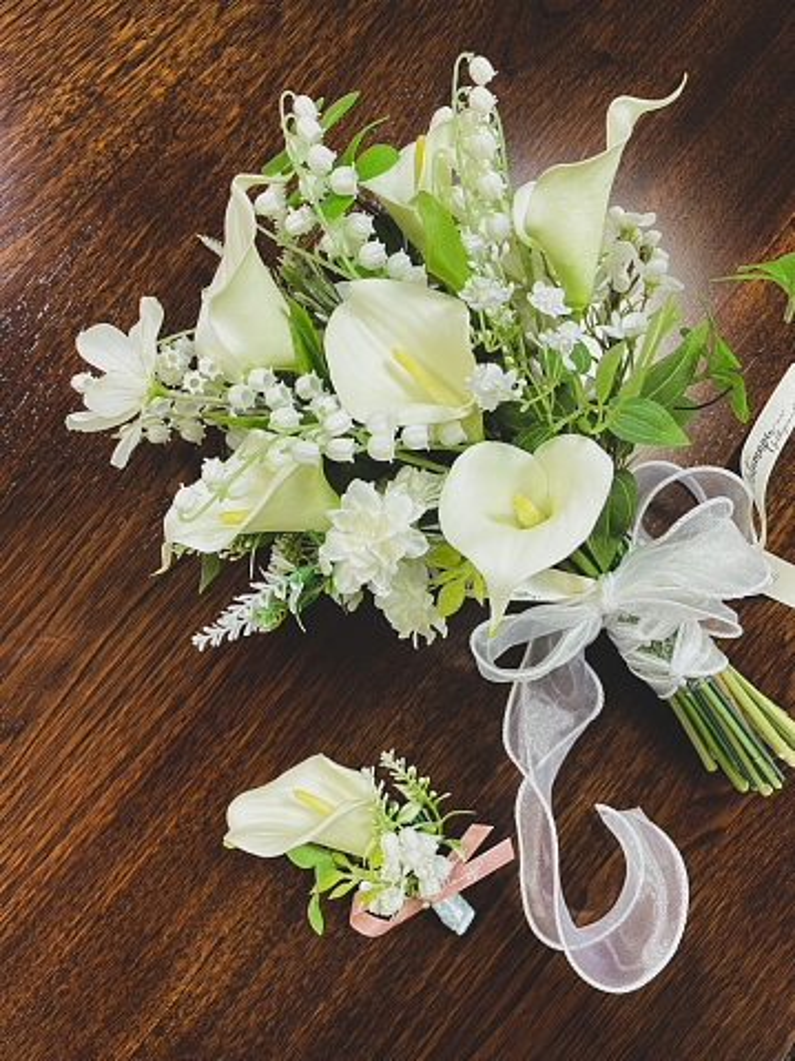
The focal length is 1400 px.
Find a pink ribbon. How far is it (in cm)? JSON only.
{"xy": [450, 884], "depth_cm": 61.2}
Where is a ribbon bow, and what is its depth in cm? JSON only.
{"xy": [574, 696], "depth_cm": 60.4}
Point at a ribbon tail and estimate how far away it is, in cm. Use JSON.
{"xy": [643, 845], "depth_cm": 61.3}
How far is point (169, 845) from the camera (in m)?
0.630
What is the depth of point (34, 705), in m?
0.630
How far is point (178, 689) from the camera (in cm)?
63.0
